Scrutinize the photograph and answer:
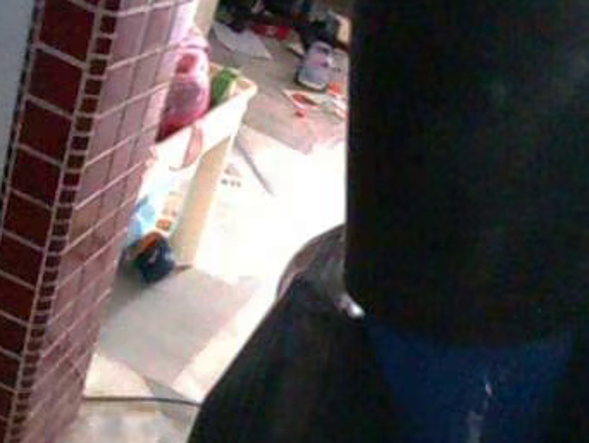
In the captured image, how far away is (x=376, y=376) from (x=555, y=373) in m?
0.018

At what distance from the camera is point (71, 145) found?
617mm

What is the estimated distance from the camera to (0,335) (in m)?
0.752

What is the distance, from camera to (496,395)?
0.066 metres

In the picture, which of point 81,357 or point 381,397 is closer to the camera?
point 381,397

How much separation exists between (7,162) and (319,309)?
2.088ft

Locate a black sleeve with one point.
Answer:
(507, 45)

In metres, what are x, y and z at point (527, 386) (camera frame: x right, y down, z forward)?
(0.023, 0.016, 0.066)

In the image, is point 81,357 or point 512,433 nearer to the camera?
point 512,433

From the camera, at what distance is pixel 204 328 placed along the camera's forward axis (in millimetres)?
1225

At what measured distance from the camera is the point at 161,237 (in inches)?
50.13

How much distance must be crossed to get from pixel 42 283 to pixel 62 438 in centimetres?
37.2

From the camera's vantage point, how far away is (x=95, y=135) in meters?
0.622

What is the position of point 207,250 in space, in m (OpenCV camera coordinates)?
(-0.168, 0.057, 1.395)

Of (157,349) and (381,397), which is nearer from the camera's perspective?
(381,397)

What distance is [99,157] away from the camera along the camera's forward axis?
2.144 feet

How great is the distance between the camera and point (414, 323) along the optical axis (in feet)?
0.210

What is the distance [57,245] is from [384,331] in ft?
2.130
